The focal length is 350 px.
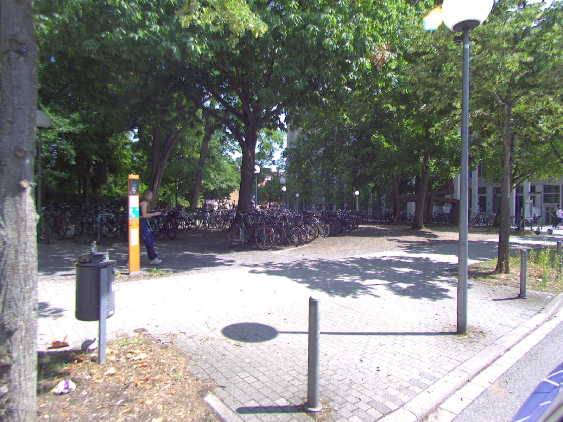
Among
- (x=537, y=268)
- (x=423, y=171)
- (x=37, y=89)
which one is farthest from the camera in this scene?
(x=423, y=171)

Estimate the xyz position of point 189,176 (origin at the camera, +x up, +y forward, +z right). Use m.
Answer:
(3.48, 35.81, -9.46)

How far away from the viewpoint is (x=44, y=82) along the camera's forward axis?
6.80 feet

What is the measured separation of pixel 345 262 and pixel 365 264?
18.5 inches

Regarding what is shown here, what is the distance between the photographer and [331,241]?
12.8m

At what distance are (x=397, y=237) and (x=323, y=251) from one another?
6439 millimetres

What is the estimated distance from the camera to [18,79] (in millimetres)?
1963

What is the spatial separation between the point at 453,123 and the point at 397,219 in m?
23.0

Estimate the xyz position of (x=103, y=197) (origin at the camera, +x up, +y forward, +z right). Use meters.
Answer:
(1.07, 28.65, -14.73)

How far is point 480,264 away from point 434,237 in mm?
8012

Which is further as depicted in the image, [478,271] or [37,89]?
[478,271]

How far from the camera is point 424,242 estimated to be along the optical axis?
14.4 meters

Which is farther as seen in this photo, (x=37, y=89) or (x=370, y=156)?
(x=370, y=156)

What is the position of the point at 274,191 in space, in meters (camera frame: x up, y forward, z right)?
(3.83, 69.99, -1.43)

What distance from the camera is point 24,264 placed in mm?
6997

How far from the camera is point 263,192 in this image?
70.6m

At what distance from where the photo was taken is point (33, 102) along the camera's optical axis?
2.01 m

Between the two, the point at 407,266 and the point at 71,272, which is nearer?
the point at 71,272

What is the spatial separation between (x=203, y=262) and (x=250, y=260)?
112 centimetres

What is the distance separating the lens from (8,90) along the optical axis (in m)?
1.95

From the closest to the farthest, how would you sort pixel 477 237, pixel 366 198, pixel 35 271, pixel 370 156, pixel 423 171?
pixel 35 271, pixel 477 237, pixel 423 171, pixel 370 156, pixel 366 198

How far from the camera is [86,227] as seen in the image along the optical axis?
1084 centimetres

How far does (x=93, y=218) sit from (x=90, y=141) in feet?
36.1
